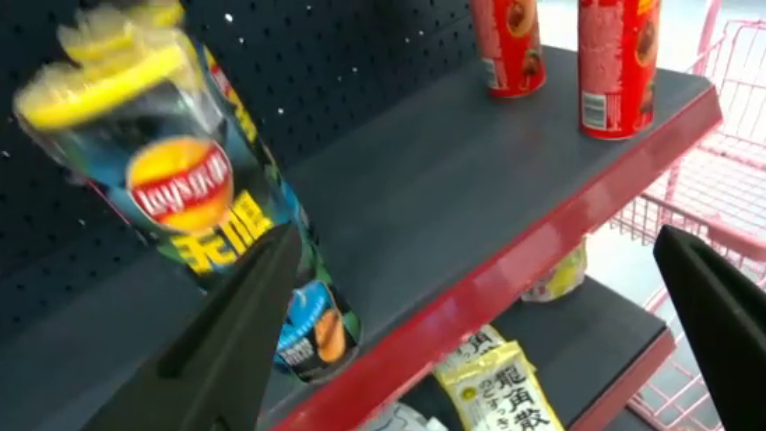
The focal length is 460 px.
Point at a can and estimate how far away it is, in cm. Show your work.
Position in the image: (617, 102)
Endpoints: (579, 69), (654, 69)
Span in pixels = 654 - 579 = 75 px
Actual span ≈ 6.0 cm
Distance = focal length * actual span / span in pixels = 460 * 6.0 / 75 = 36.8 cm
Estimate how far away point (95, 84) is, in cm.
17.6
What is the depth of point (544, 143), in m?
0.438
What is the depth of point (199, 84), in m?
0.197
